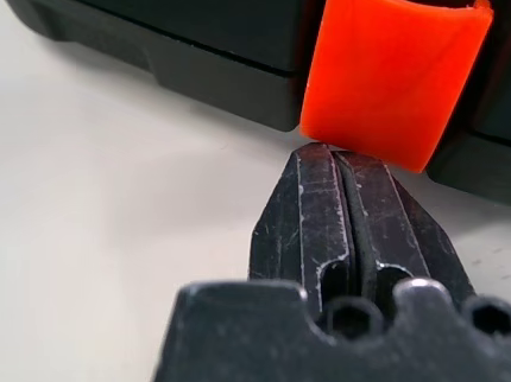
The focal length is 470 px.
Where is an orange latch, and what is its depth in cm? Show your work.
Pixel: (392, 63)
Endpoints: (316, 47), (461, 88)
Apparent span = sqrt((461 - 316)^2 + (88 - 47)^2) = 151 px
Real span ≈ 2.6 cm
Distance = focal length * real span / apparent span = 470 * 2.6 / 151 = 8.1 cm
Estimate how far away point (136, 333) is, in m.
0.109
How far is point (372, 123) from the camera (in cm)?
8.9
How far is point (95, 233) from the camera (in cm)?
12.0
